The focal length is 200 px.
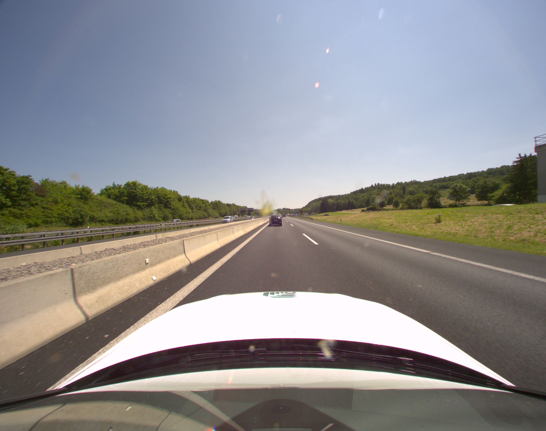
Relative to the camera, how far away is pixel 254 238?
1372cm

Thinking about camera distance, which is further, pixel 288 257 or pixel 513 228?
pixel 513 228

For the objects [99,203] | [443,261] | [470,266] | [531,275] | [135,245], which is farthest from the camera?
[99,203]

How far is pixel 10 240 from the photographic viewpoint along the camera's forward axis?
16.0 metres

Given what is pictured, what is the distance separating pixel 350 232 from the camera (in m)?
16.3

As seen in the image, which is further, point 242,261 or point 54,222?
point 54,222

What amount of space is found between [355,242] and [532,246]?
7442mm

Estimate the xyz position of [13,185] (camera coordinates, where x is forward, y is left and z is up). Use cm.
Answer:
(3644, 4693, 506)

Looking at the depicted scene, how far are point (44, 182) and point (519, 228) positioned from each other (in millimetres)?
70062

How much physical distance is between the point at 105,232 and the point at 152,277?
22.7 metres

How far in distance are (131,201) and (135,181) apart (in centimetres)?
774

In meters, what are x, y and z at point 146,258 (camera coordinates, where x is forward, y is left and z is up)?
(4.63, 2.96, -0.99)

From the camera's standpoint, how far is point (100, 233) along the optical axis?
21.1 meters

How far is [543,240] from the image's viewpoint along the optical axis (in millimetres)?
9835

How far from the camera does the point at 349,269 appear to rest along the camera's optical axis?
544 cm

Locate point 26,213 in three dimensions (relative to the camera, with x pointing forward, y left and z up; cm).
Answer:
(3696, 4521, 23)

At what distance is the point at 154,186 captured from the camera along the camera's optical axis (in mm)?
74678

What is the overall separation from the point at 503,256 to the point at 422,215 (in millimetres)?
19332

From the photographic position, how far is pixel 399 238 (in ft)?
39.2

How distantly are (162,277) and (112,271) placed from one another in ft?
4.32

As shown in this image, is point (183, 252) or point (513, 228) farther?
point (513, 228)

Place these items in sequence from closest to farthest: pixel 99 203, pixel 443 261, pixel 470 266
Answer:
pixel 470 266 < pixel 443 261 < pixel 99 203

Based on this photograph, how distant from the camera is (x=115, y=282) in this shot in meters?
3.76
